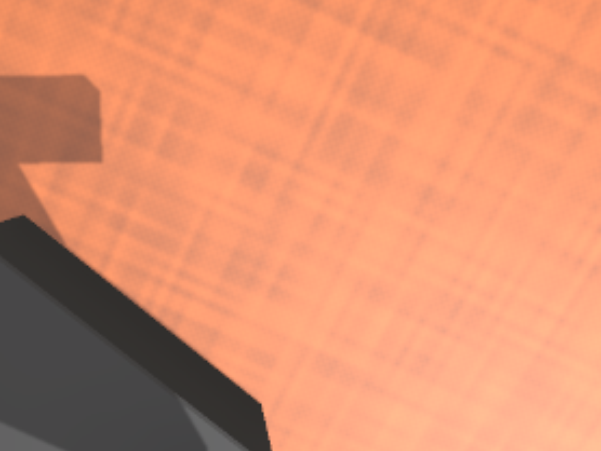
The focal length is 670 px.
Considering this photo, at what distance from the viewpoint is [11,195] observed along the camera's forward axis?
0.591 feet

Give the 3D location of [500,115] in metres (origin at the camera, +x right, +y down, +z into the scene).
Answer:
(0.050, -0.027, 0.197)

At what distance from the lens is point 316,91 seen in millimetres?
190

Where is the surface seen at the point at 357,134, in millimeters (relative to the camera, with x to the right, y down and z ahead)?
(14, -23, 192)

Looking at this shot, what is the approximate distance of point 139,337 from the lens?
0.161m

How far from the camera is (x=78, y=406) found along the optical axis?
0.466ft

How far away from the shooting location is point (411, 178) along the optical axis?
0.196 m

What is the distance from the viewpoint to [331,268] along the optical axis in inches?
7.68

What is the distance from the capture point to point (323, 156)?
19.2 cm

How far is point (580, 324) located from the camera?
0.206 meters

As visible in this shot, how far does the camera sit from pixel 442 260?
0.653 feet
